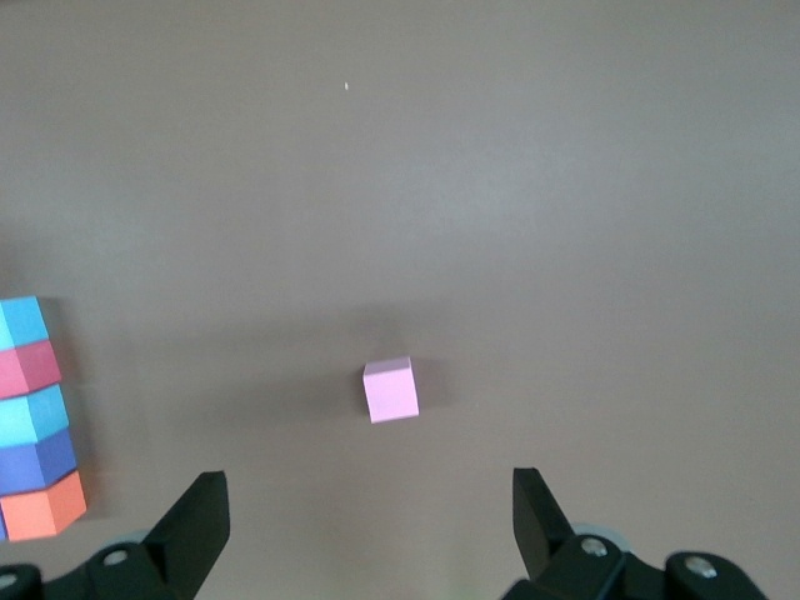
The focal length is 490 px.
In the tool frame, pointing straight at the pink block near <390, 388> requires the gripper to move down.
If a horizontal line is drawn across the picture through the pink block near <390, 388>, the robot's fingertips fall below it.
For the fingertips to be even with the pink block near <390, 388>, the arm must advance 0.421 metres.
